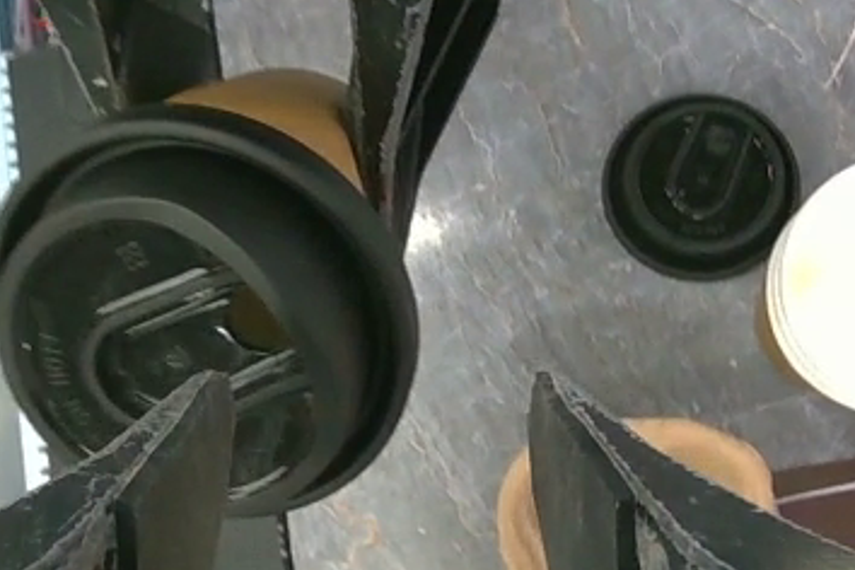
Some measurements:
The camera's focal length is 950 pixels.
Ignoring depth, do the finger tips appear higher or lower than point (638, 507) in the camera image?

higher

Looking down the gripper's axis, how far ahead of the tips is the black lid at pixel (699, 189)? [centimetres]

22.5

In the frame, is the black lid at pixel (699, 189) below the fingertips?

no

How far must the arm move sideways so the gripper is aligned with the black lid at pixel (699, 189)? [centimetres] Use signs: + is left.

-14.4

